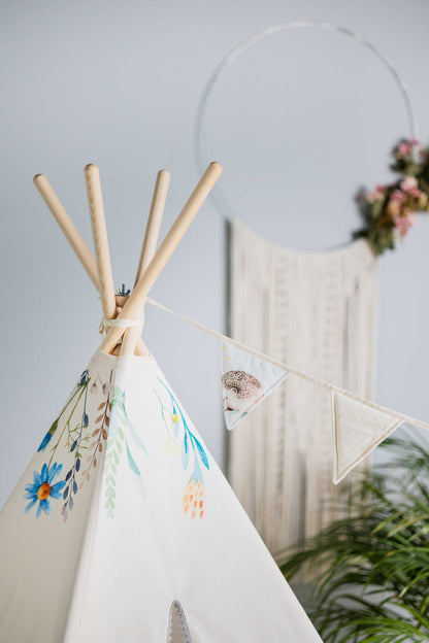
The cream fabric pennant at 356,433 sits 138.4 centimeters from the camera.
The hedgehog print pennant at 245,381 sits 150.9 centimeters from the camera.
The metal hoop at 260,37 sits 199.6 centimeters from the camera.
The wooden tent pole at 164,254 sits 142.3 centimeters from the camera.
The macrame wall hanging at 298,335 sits 206.0 centimeters from the camera.
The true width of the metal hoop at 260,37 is 45.1 centimeters.
